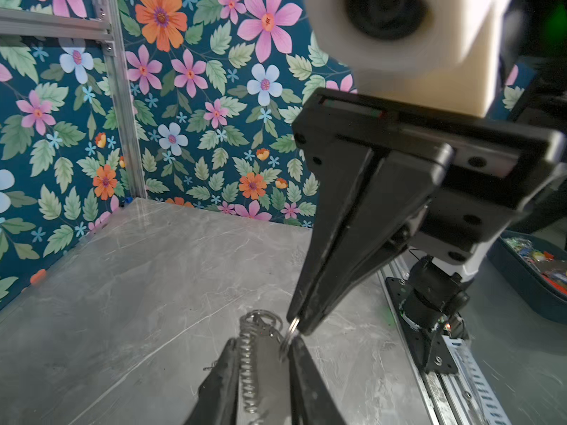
Checking: how far is the surface at [4, 344] from my camera right now?

Around 13.1 inches.

How far does the camera sit from the surface at [221, 250]?

Around 22.9 inches.

Need to know how much deeper the surface at [196, 157] is than the surface at [205, 45].

Around 5.5 inches.

If I'm looking through this camera, how far away is the surface at [246, 175]?

Around 28.6 inches.

